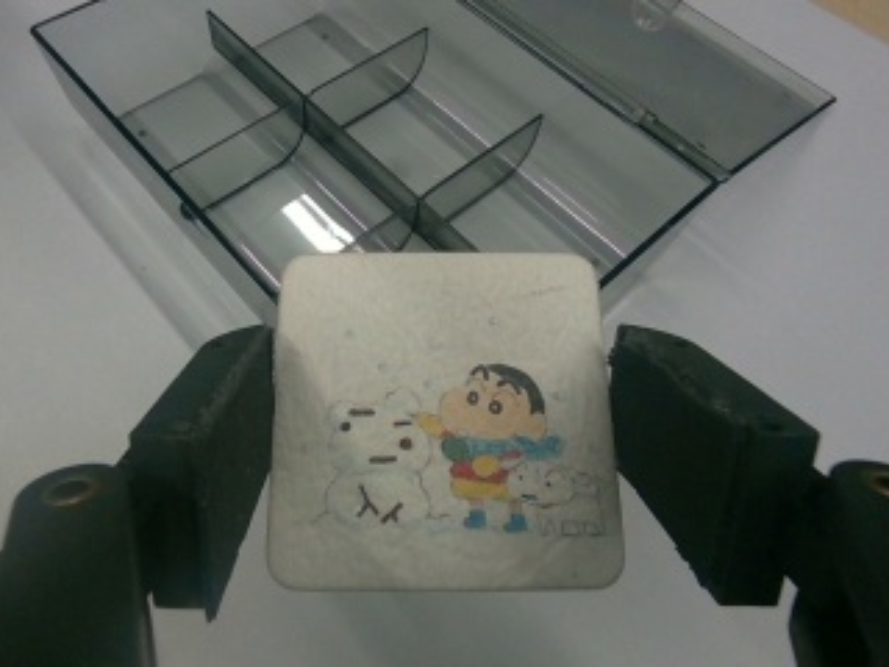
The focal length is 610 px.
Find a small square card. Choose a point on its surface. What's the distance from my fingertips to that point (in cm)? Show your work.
Where the fingertips would meet: pixel (438, 367), depth: about 11.2 cm
Small square card: pixel (443, 482), depth: about 8.9 cm
Ahead = object depth - fingertip depth = 8.9 - 11.2 = -2.3 cm
Right of the fingertips: about -0.1 cm
Down from the fingertips: about 1.6 cm
Straight-line distance = sqrt(ahead^2 + right^2 + down^2) = sqrt((-2.3)^2 + (-0.1)^2 + 1.6^2) = 2.8 cm
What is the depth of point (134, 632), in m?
0.048
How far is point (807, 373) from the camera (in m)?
0.197
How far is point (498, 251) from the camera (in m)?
0.213
